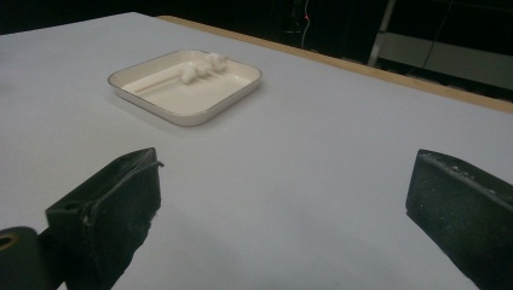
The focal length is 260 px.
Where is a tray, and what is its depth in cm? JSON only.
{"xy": [238, 92], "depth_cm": 30.6}
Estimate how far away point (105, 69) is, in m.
0.377
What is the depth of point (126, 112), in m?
0.290
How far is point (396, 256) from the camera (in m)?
0.173
